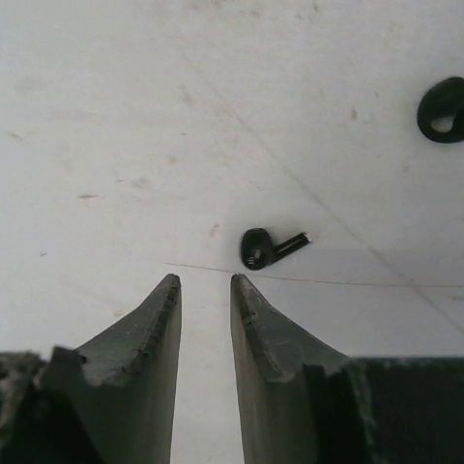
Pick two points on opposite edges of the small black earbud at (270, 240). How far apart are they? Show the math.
Real size: about 1.6 cm
Opposite edges: (265, 229), (280, 260)
Size in the image = sqrt((280 - 265)^2 + (260 - 229)^2) = 34 px
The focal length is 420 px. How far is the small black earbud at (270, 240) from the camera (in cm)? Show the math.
Depth = focal length * real size / size in the image = 420 * 1.6 / 34 = 19.8 cm
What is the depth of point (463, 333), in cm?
20.0
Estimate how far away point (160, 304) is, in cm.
11.2
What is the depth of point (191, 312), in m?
0.201
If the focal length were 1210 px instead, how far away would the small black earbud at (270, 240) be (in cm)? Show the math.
Depth = focal length * real size / size in the image = 1210 * 1.6 / 34 = 56.9 cm
